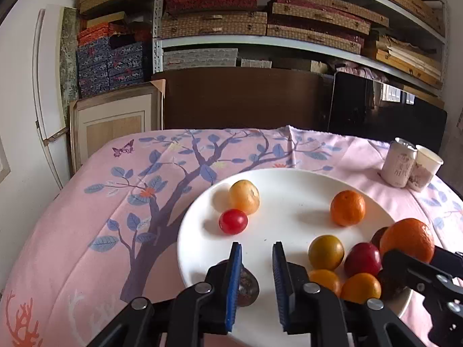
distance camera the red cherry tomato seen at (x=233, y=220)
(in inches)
approximately 9in

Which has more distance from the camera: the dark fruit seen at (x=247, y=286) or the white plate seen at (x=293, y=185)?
the white plate

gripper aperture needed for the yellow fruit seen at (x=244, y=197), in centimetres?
approximately 4cm

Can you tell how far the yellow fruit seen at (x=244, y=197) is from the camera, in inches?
approximately 9in

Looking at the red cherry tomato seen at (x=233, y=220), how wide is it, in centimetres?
approximately 3cm

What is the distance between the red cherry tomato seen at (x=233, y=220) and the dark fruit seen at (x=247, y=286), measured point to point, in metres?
approximately 0.08m

